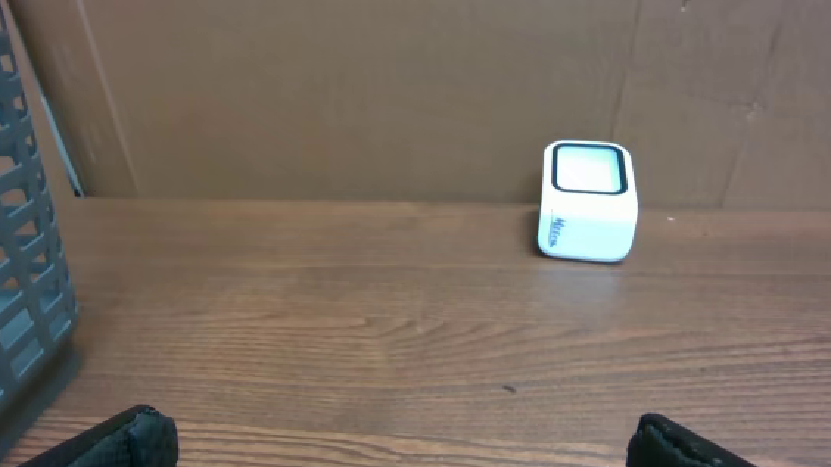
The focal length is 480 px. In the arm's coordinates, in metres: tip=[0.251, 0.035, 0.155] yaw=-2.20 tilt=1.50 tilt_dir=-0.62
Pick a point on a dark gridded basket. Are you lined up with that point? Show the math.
Dark gridded basket: pixel (2, 314)
Spot straight below the gripper: below the picture
Offset right in the picture ≈ -0.232 m
Offset up in the picture ≈ 0.157 m
Picture right, in the arm's axes = (cos(yaw), sin(yaw)) = (cos(-2.20), sin(-2.20)) = (-0.589, -0.808)
Picture up, in the arm's axes = (-sin(yaw), cos(yaw)) = (0.808, -0.589)
Move = offset right · picture right + offset up · picture up = -0.232 · (-0.589, -0.808) + 0.157 · (0.808, -0.589) = (0.264, 0.095) m
Goal = tip + move = (0.251, 0.035) + (0.264, 0.095) = (0.515, 0.130) m
Length of the move = √(0.264² + 0.095²) = 0.281 m
Lined up (within 0.02 m)? 0.281 ≥ 0.02, so no
